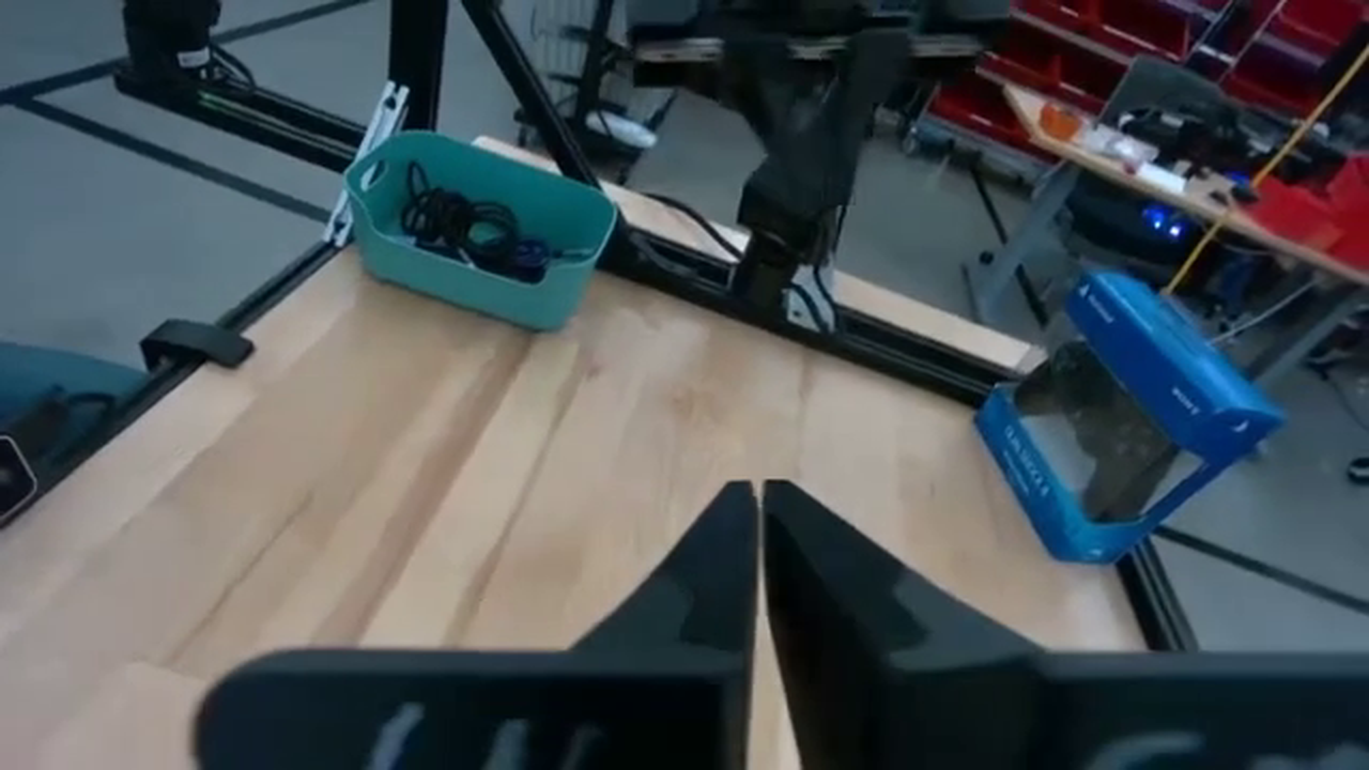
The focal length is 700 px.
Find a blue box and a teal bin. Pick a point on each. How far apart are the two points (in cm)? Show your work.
Blue box: pixel (1134, 416), depth: about 51.2 cm
Teal bin: pixel (563, 210), depth: about 61.2 cm
Difference across the image: about 47.7 cm
Depth difference = 61.2 - 51.2 = 10.0 cm
Total distance = sqrt(difference across the image^2 + depth difference^2) = sqrt(47.7^2 + 10.0^2) = 48.7 cm
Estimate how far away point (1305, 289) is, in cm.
259.4
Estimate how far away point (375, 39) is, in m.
2.809
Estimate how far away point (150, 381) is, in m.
0.419
